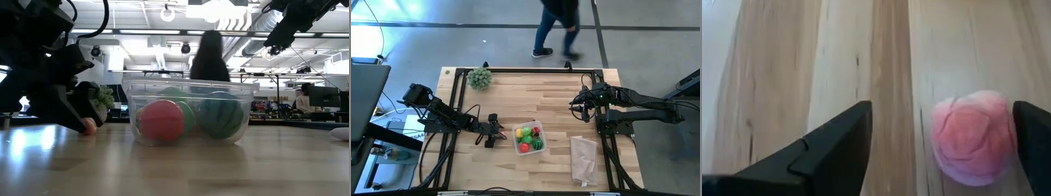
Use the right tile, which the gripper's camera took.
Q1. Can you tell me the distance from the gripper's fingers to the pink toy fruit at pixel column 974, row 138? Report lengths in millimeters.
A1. 22 millimeters

